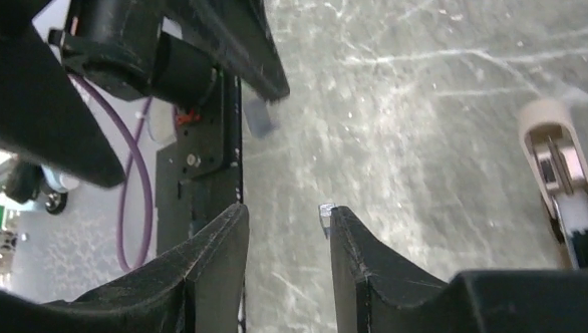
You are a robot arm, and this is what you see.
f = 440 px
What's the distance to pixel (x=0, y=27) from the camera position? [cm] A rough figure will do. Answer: approximately 17 cm
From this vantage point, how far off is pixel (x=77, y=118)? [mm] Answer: approximately 185 mm
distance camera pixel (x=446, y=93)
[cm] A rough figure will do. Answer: approximately 29 cm
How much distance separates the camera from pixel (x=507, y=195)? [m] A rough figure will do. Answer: approximately 0.25 m
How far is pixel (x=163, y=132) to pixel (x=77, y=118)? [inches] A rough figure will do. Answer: approximately 12 in
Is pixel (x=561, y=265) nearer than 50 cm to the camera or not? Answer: yep
